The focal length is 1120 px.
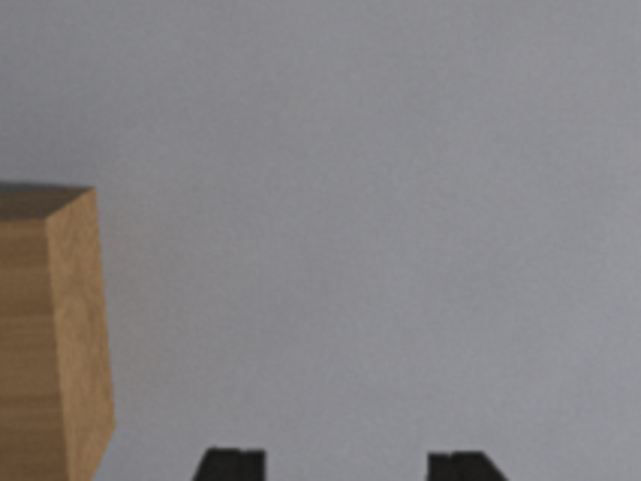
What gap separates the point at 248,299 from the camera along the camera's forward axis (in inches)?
8.03

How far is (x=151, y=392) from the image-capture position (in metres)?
0.206

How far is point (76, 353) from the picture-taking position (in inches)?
6.82

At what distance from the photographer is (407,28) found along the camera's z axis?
0.198m

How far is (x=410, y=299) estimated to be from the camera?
20.5cm

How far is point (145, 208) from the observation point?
0.201 meters

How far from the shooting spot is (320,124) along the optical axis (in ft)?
0.656

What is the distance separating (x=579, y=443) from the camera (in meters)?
0.211

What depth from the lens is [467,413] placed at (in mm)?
209
